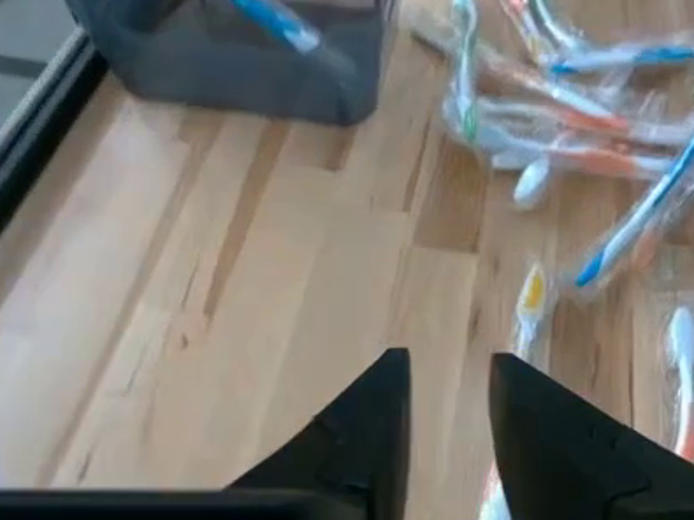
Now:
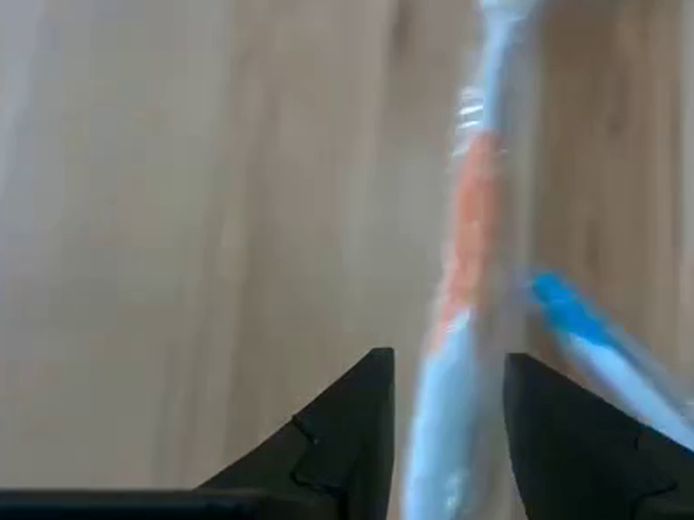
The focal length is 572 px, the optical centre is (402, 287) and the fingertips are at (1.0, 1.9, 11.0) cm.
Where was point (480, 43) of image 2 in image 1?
[518, 333]
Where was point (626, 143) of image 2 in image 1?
[597, 391]
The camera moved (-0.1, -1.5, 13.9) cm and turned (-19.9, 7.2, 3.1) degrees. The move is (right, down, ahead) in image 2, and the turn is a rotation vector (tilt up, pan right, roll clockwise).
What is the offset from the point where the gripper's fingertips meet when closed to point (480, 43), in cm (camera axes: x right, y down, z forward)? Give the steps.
Same point in image 1: (518, 333)
Lens distortion: small
With the camera's turn undone = (518, 333) rotated by (19.9, -7.2, -3.1) degrees = (444, 127)
Shift in y = 127 - 43 = 84 px
Pixels from centre = 127 - 287 = -160 px
Depth = (focal length · move down - pixels from centre · move ahead) / shift = (572 · (-1.5) - (-160) · 13.9) / 84 = (-858 - (-2224)) / 84 = 1366 / 84 = 16.3 cm
Right of the camera = (x - centre x) · depth / focal length = (480 - 402) · 16.3 / 572 = 2.2 cm
Down from the camera = (y - centre y) · depth / focal length = (43 - 287) · 16.3 / 572 = -7.0 cm
Offset = (right, down, depth) - fingertips = (2.2, -7.0, 16.3) - (1.0, 1.9, 11.0) = (1.2, -8.9, 5.3) cm
Between the fingers? no
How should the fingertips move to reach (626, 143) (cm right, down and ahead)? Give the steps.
Same point in image 1: (597, 391)
Lens distortion: small
With the camera's turn undone = (597, 391) rotated by (19.9, -7.2, -3.1) degrees = (519, 182)
Shift in x = 519 - 626 = -107 px
Pixels from centre = 519 - 402 = 117 px
Depth = (focal length · move right - pixels from centre · move ahead) / shift = (572 · (-0.1) - 117 · 13.9) / (-107) = (-57.2 - 1626.3) / (-107) = -1683.5 / (-107) = 15.7 cm
Right of the camera = (x - centre x) · depth / focal length = (626 - 402) · 15.7 / 572 = 6.1 cm
Down from the camera = (y - centre y) · depth / focal length = (143 - 287) · 15.7 / 572 = -4.0 cm
Offset = (right, down, depth) - fingertips = (6.1, -4.0, 15.7) - (1.0, 1.9, 11.0) = (5.1, -5.9, 4.7) cm
Between the fingers? no
